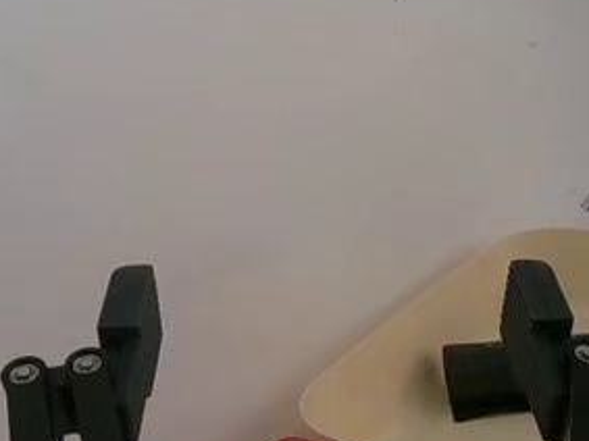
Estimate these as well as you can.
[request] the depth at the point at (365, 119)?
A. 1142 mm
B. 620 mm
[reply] B. 620 mm
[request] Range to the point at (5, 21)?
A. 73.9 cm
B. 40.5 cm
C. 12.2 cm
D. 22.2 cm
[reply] B. 40.5 cm
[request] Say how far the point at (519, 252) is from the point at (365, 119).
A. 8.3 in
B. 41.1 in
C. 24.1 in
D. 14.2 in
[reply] A. 8.3 in
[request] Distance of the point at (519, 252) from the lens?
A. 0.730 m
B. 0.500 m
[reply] A. 0.730 m
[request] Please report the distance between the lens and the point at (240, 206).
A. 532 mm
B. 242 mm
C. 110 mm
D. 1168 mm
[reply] A. 532 mm
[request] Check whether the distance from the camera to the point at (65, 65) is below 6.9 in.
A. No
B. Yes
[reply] A. No
